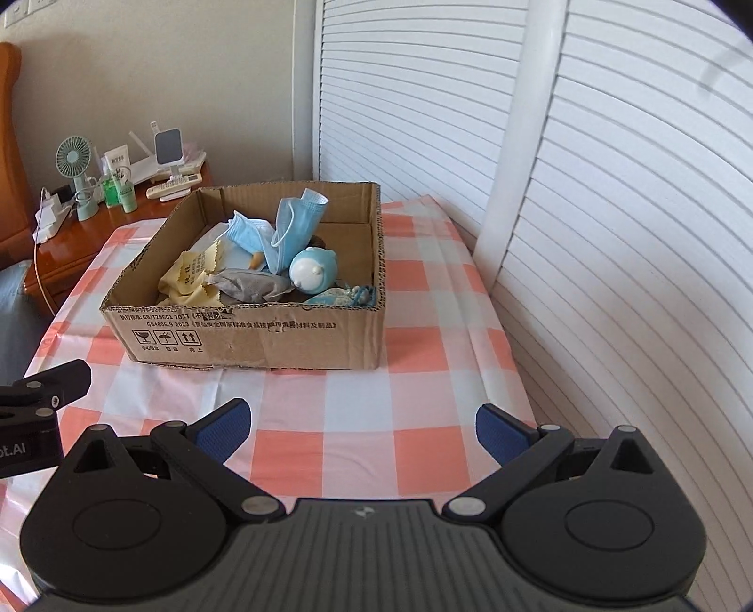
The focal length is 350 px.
Query: The yellow cloth at (188, 277) doesn't move. Which way, right or left, does the round blue plush toy need to travel in the image to reach it?
Result: left
Query: Given a maximum jaw aperture of 8.7 cm, is the round blue plush toy narrow enough to be grasped between the jaws?
Result: yes
Query: left or right: which way does the yellow cloth at (188, 277) go to reach the blue tasselled pouch?
Result: right
Query: Move the cardboard box at (254, 336), not the camera: which way, horizontally, gets it centred in the image?
Result: right
Query: what move in the camera's directions, left/right, up/down and forward/back, gets the grey cloth at (249, 285) to where the round blue plush toy at (313, 269) is? Measure in centimeters.
Result: right 5.8 cm, up 1.5 cm and forward 1.2 cm
